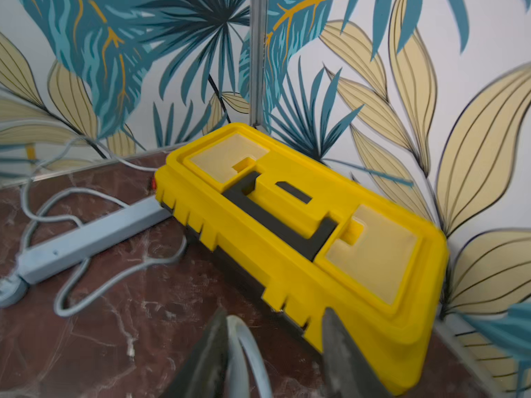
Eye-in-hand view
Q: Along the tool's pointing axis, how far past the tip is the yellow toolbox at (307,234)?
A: around 6.0 inches
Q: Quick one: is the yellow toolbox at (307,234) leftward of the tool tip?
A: no
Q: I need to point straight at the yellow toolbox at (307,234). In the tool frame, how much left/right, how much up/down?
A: right 1.4 inches, then down 3.0 inches
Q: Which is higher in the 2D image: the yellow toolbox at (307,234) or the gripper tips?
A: the yellow toolbox at (307,234)
